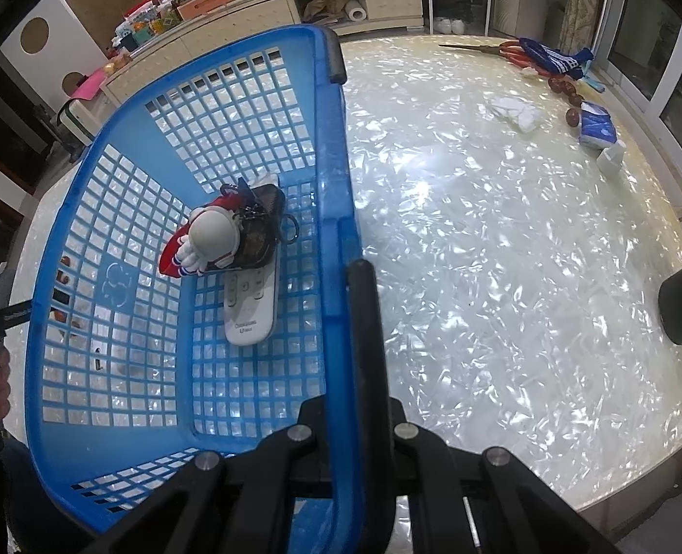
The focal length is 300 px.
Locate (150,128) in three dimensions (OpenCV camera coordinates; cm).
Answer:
(-15.0, -12.0, 17.8)

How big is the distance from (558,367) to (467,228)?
133 mm

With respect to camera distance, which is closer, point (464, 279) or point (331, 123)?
point (331, 123)

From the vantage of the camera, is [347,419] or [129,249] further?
[129,249]

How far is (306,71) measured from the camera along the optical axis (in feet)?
0.553

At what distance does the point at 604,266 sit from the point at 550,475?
0.185 m

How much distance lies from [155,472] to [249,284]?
0.496 feet

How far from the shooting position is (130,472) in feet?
0.434

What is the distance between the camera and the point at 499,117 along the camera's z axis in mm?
266

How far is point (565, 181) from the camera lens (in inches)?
8.92

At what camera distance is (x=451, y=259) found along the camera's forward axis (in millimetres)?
219

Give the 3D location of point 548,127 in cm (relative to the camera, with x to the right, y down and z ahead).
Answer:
(23.9, -18.1, 25.4)

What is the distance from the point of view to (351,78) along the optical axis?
327mm

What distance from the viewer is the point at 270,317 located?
0.193m

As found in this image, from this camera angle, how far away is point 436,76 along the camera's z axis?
30.6cm

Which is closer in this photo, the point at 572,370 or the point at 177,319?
the point at 572,370

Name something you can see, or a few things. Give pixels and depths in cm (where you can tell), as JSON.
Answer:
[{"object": "blue cloth", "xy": [554, 60]}, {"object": "blue tissue pack", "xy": [596, 130]}, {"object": "white remote", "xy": [253, 305], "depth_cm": 19.9}]

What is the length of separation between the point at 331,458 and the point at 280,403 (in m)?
0.148
